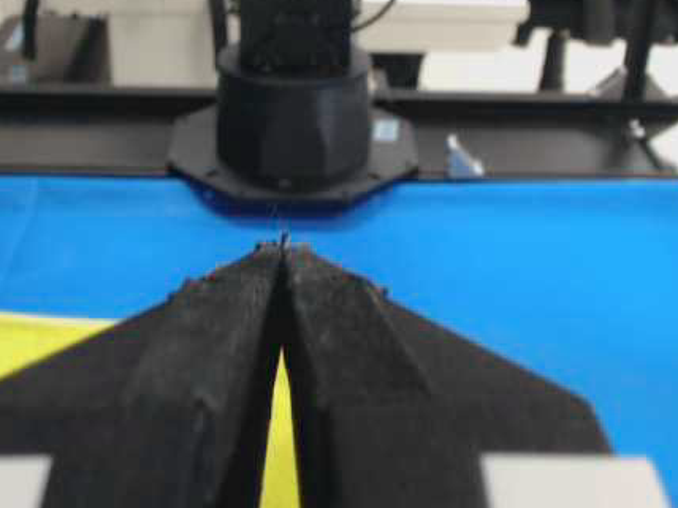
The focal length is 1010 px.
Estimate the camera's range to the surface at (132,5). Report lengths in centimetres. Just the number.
151.8
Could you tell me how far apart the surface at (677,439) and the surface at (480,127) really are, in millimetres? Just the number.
885
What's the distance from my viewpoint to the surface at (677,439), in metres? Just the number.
0.099
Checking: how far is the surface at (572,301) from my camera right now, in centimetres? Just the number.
13.3
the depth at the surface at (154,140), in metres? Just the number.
0.905
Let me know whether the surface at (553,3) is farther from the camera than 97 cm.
yes
